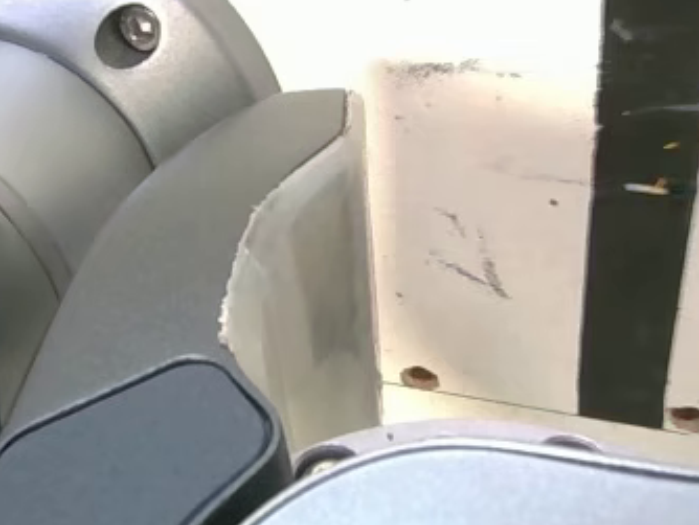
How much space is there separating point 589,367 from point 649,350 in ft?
0.049

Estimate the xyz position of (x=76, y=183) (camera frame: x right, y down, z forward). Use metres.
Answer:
(-0.049, -0.014, 0.147)

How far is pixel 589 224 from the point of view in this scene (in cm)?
17.0

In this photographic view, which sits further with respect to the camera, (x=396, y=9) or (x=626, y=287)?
(x=626, y=287)

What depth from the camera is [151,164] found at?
164mm

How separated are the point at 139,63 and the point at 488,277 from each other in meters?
0.089

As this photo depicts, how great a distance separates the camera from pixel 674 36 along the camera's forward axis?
0.461 feet

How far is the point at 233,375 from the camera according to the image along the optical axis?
7.4 centimetres

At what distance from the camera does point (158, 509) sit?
65mm

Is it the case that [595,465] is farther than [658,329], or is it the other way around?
[658,329]

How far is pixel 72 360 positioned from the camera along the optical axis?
0.078m

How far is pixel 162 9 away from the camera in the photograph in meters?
0.153

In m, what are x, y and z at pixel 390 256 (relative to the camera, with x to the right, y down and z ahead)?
(0.010, -0.002, 0.192)

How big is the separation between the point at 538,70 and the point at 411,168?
0.036 m

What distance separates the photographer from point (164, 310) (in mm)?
81

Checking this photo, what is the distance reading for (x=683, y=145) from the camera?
0.153 metres

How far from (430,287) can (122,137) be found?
7.9 cm

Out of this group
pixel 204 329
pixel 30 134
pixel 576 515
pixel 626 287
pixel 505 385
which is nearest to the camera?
pixel 576 515

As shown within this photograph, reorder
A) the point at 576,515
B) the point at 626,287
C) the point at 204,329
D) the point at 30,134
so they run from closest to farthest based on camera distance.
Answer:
the point at 576,515 < the point at 204,329 < the point at 30,134 < the point at 626,287

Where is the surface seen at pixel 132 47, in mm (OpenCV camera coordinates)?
(-43, -42, 157)

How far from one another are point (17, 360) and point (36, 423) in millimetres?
68

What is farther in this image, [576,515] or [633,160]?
[633,160]

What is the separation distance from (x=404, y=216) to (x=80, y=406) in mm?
118
